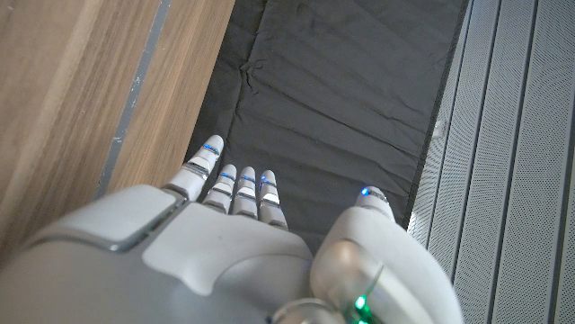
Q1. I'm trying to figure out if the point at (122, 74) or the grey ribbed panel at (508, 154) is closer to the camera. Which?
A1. the point at (122, 74)

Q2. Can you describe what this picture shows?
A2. A white robotic hand with small blue and green lights reaches over creased dark fabric, with a wood-grain surface on one side and grey perforated panels on the other.

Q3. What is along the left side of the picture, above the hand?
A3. A brown wood-grain surface.

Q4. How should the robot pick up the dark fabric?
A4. Pinch a fold and lift gently.

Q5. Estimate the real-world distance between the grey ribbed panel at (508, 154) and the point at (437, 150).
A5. about 17.1 in

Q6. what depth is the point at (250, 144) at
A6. about 23.8 in

